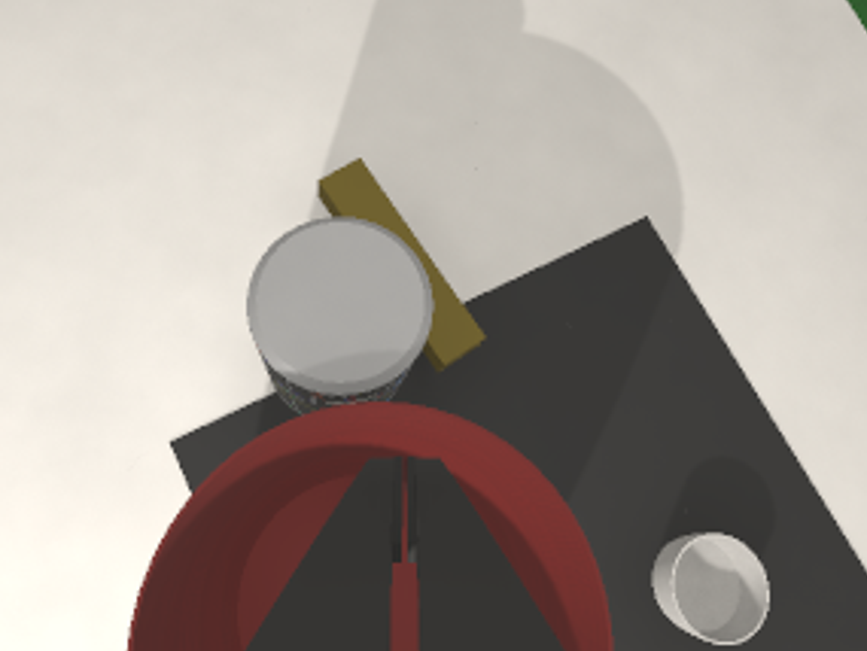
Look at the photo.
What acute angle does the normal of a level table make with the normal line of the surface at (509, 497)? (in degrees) 83
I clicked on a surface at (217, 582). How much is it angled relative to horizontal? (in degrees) 73
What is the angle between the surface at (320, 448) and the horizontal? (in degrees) 79
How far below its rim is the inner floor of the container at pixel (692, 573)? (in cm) 2.1
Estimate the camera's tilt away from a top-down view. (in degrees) 17
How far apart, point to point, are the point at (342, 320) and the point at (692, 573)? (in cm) 23.9
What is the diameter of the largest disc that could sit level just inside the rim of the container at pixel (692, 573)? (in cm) 4.9
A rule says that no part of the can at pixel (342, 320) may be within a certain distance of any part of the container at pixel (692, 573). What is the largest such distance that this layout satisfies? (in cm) 16.2
